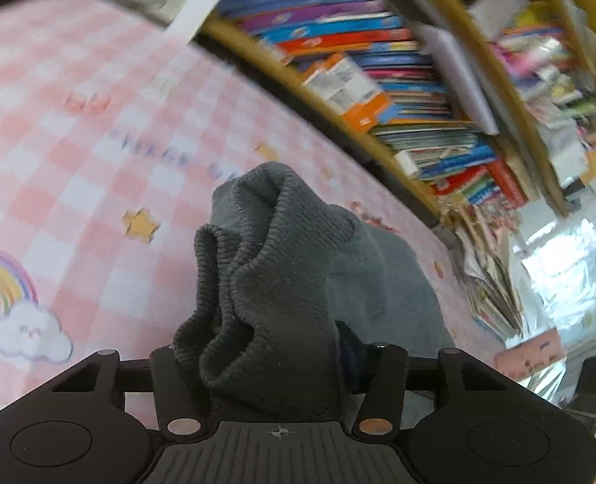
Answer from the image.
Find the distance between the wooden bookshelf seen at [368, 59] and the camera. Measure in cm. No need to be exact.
50 centimeters or so.
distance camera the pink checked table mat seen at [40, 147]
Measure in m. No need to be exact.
About 0.17 meters from the camera.
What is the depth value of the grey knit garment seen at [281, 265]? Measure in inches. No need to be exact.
4 inches from the camera.
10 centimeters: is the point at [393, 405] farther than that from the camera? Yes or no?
No
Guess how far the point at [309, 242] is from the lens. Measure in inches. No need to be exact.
I'd estimate 4 inches.
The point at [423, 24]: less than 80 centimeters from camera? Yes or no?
Yes
